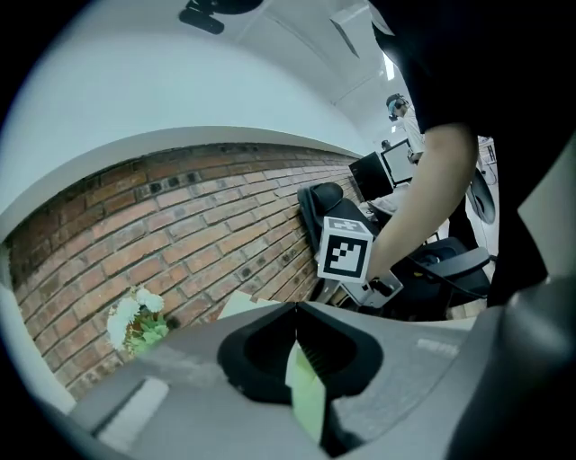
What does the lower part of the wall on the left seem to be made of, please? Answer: It seems to be made of reddish-brown brick, or a brick-look covering.
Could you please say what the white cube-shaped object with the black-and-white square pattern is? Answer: It appears to be a cube with fiducial markers on its faces, of the kind used for visual tracking.
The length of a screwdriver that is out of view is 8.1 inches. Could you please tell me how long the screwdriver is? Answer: The screwdriver is 8.1 inches long.
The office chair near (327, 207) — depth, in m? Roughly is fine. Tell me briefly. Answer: The depth of the office chair near (327, 207) is 0.63 meters.
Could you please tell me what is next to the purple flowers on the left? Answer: The flowers on the left are actually white, and they have green leaves next to them.
